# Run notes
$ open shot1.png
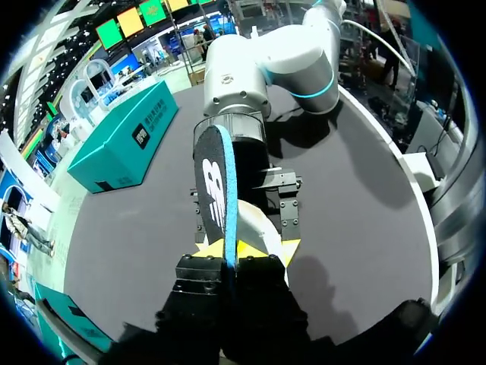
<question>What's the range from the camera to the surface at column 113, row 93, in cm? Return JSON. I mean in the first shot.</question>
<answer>{"result_cm": 334.7}</answer>
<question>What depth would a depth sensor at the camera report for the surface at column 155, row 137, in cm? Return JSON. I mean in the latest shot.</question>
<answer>{"result_cm": 41.3}</answer>
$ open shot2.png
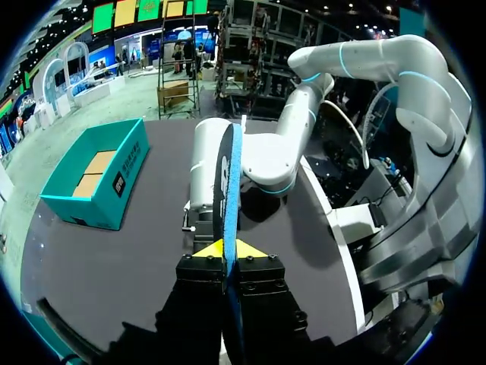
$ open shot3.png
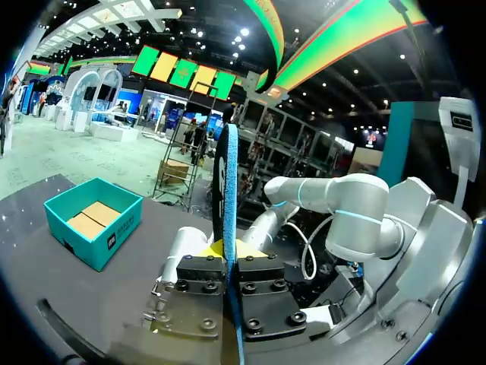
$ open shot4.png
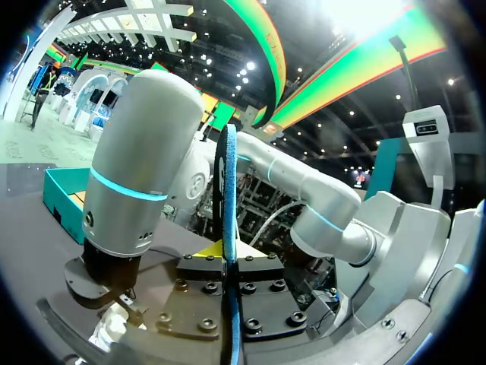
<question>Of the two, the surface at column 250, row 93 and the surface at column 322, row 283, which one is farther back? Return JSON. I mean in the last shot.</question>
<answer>{"result": "surface at column 250, row 93"}</answer>
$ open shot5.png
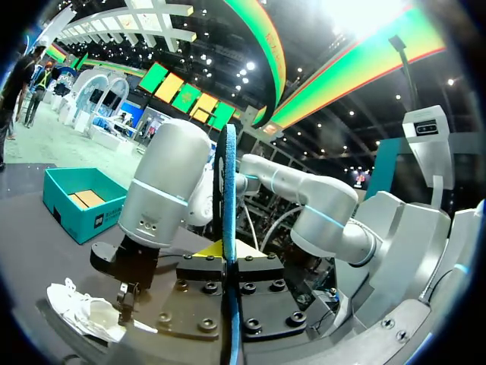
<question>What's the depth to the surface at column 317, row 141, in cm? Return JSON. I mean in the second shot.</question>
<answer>{"result_cm": 231.3}</answer>
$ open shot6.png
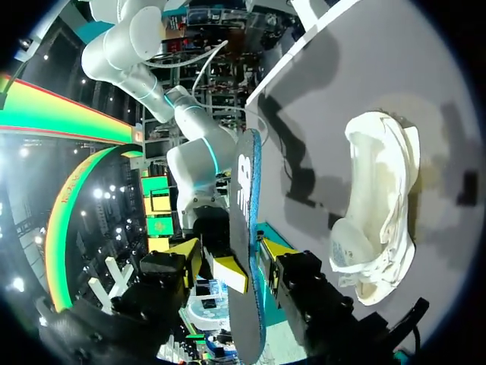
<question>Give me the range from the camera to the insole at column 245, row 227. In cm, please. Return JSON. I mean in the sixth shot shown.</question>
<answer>{"result_cm": 11.7}</answer>
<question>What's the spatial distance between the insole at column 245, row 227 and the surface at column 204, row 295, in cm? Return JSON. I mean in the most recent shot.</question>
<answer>{"result_cm": 562.4}</answer>
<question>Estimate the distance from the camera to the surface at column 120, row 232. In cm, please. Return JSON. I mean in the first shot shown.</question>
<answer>{"result_cm": 27.8}</answer>
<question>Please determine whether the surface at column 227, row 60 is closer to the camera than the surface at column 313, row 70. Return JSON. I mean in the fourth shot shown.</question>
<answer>{"result": false}</answer>
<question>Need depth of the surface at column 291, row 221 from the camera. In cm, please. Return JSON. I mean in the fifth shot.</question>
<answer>{"result_cm": 263.3}</answer>
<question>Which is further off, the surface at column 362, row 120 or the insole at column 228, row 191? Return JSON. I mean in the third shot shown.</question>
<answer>{"result": "surface at column 362, row 120"}</answer>
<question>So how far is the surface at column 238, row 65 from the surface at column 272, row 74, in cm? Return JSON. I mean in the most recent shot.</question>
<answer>{"result_cm": 248.0}</answer>
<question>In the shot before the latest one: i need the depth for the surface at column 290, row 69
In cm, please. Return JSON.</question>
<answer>{"result_cm": 399.1}</answer>
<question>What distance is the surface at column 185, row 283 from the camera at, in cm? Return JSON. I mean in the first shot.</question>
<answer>{"result_cm": 6.8}</answer>
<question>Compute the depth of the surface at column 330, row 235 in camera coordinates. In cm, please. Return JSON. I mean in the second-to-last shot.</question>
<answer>{"result_cm": 30.0}</answer>
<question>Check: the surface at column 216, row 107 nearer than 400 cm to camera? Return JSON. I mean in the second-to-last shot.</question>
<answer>{"result": false}</answer>
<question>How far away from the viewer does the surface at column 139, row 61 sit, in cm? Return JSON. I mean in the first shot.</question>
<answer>{"result_cm": 391.6}</answer>
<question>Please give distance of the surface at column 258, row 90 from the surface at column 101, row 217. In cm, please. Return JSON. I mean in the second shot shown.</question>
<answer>{"result_cm": 227.9}</answer>
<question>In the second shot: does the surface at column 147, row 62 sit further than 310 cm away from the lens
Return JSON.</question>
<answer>{"result": true}</answer>
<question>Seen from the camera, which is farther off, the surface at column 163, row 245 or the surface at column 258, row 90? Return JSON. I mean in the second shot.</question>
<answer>{"result": "surface at column 258, row 90"}</answer>
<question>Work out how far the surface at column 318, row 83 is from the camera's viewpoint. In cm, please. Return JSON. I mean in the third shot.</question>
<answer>{"result_cm": 455.7}</answer>
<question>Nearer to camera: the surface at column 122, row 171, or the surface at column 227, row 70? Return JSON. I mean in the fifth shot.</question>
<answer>{"result": "surface at column 122, row 171"}</answer>
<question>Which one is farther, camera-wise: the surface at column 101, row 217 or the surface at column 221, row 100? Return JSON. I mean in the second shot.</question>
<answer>{"result": "surface at column 221, row 100"}</answer>
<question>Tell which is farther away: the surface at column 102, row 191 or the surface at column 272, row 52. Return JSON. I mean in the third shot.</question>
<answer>{"result": "surface at column 272, row 52"}</answer>
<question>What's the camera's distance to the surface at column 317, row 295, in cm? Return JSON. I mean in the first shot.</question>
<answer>{"result_cm": 15.1}</answer>
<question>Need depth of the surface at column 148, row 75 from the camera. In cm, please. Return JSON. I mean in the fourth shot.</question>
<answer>{"result_cm": 9.9}</answer>
